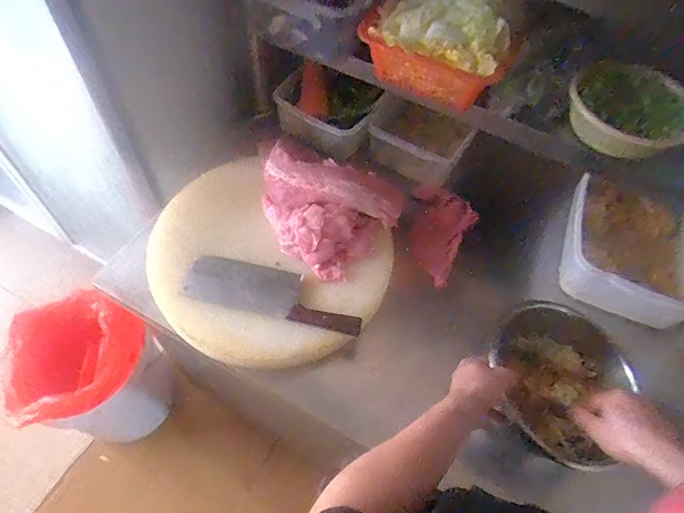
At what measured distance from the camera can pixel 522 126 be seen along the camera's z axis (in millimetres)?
706

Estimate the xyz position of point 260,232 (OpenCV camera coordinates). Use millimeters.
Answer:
(-145, -43, 804)

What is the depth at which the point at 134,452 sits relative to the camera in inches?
52.82

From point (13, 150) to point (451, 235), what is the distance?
1.092 meters

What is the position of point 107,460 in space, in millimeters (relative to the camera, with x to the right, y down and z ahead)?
(-681, 591, 1315)

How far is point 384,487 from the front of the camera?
1.402 ft

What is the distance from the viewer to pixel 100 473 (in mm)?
1301

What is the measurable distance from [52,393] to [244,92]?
32.93 inches

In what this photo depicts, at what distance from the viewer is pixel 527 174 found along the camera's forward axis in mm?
783

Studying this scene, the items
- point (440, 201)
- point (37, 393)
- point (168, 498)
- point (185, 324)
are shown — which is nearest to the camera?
point (185, 324)

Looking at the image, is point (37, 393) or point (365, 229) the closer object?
point (365, 229)

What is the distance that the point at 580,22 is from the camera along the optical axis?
2.010ft

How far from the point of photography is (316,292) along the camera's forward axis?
749 mm

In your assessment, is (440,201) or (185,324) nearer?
(185,324)

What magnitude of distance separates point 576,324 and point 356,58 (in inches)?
21.27

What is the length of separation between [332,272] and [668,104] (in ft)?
1.872

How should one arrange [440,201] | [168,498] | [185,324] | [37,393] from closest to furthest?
[185,324]
[440,201]
[37,393]
[168,498]

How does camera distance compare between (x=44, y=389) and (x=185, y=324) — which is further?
(x=44, y=389)

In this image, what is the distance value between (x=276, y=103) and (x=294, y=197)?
0.882 feet

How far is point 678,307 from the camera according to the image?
71.1 cm

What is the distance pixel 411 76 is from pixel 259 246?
37.4 cm

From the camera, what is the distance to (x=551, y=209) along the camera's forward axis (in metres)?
0.822

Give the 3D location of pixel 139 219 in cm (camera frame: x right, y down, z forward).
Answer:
(-50.2, -9.2, 112.1)
